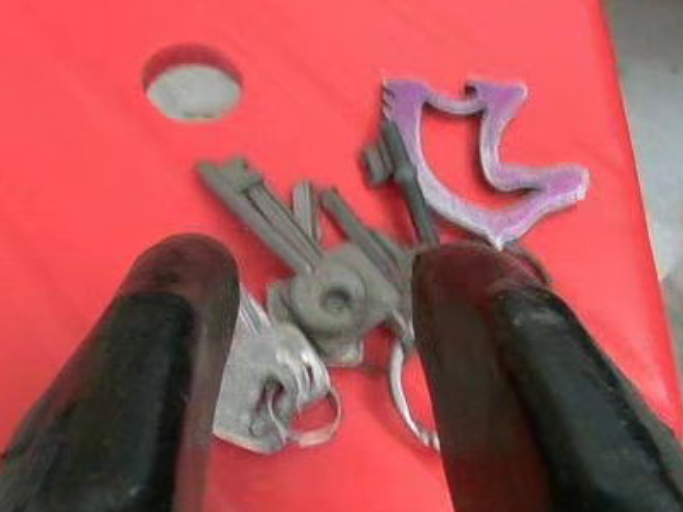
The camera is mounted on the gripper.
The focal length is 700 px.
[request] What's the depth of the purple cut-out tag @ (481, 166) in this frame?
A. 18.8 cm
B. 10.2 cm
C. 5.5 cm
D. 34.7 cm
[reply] A.
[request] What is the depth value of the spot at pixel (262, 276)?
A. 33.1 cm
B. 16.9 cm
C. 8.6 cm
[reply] B.
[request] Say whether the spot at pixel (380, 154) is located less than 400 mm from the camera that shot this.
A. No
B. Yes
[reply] B.
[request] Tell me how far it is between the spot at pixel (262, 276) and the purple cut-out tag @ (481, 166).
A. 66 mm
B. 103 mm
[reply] A.
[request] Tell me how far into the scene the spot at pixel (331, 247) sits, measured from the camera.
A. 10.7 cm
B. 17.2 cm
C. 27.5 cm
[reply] B.
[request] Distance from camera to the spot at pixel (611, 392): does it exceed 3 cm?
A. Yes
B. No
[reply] A.
